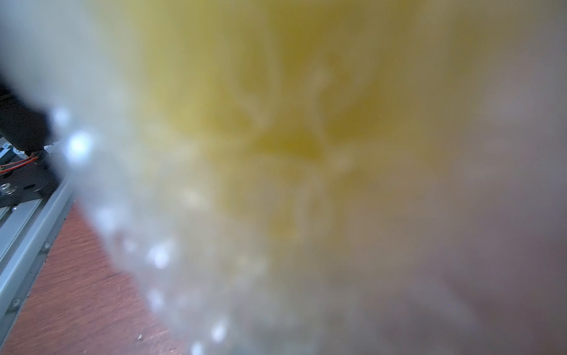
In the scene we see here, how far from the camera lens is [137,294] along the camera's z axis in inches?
5.46

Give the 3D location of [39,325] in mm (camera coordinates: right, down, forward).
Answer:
(-154, 93, 130)

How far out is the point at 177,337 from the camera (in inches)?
4.63

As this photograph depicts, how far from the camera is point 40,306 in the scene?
0.455ft

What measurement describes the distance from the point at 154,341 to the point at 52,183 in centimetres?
22.4

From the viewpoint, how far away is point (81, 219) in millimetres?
189

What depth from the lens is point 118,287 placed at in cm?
14.3

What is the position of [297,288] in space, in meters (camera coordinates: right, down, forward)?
(0.011, 0.049, 0.092)

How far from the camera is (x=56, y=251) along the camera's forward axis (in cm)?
16.9

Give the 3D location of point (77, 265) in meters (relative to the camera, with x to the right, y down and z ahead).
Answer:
(-0.157, 0.068, 0.158)

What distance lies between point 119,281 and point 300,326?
14.0 centimetres

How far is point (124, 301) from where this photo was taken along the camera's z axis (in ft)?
0.448

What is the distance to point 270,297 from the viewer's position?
0.089 meters

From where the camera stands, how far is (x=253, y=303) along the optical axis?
0.095 metres

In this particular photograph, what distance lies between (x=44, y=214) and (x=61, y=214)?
0.060ft
